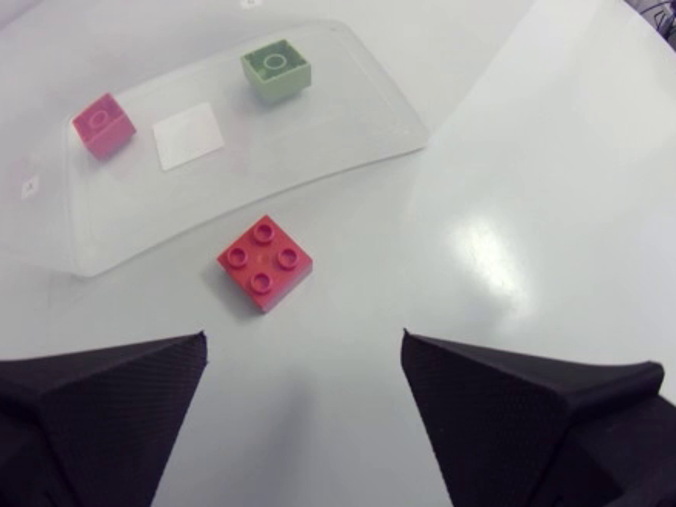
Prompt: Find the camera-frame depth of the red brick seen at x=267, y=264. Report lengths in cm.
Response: 15.6 cm

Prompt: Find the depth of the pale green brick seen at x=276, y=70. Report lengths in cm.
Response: 18.7 cm

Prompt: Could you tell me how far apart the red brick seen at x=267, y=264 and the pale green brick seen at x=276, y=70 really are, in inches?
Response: 4.6 in

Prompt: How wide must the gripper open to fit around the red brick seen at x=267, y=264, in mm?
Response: 32 mm

